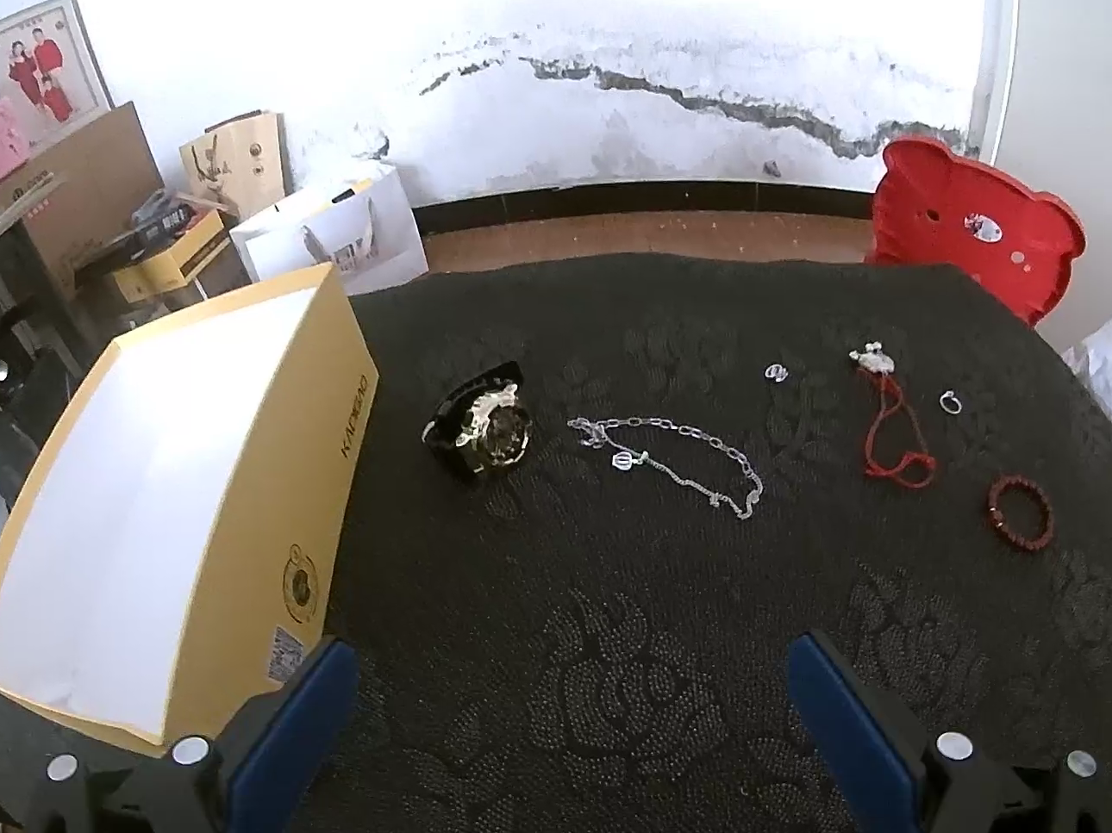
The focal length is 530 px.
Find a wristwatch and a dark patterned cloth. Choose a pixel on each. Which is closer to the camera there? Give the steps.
Wristwatch: at (477, 430), depth ≈ 29.7 cm
Dark patterned cloth: at (577, 807), depth ≈ 20.7 cm
Compare the depths: 20.7 < 29.7
Answer: dark patterned cloth
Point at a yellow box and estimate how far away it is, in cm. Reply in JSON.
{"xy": [157, 586], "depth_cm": 29.0}
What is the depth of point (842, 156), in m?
1.282
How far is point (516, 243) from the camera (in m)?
1.426
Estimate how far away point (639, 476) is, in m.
0.315
